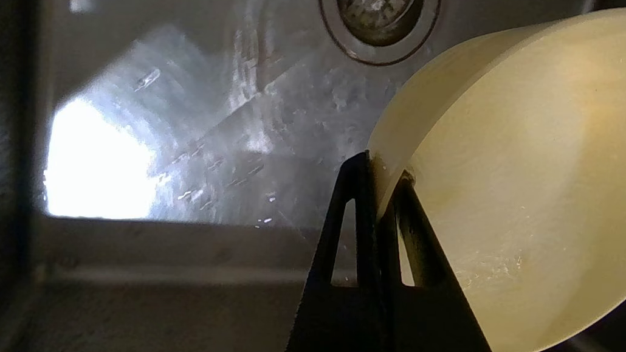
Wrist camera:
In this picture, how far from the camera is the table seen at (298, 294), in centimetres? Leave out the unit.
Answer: no table in view
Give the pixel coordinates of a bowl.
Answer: (549, 174)
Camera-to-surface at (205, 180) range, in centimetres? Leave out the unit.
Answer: 33.5
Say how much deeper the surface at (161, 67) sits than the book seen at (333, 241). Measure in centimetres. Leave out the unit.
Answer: not found
